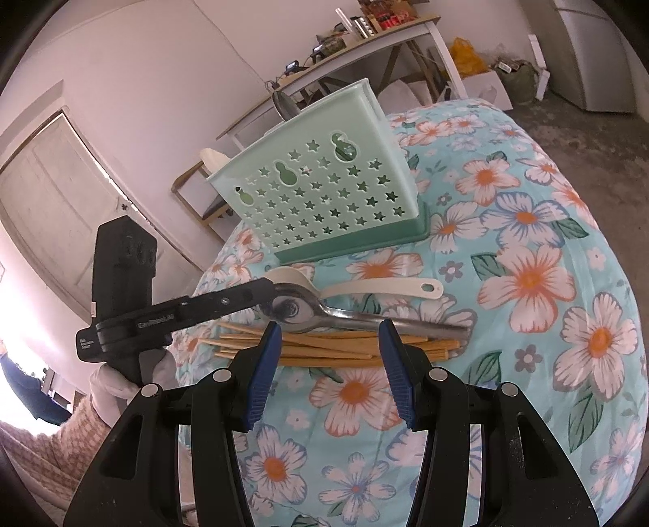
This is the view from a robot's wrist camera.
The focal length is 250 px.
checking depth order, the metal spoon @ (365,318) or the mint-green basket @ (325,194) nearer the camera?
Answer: The metal spoon
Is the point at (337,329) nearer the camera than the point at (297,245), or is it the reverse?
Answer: The point at (337,329)
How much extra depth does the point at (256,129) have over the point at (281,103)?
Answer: 1.781 meters
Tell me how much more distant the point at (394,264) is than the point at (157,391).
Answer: 0.140 meters
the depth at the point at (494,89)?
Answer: 0.799 meters
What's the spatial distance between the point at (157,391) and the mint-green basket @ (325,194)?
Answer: 0.193 meters
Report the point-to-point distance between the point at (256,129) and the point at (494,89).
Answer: 1.911 meters
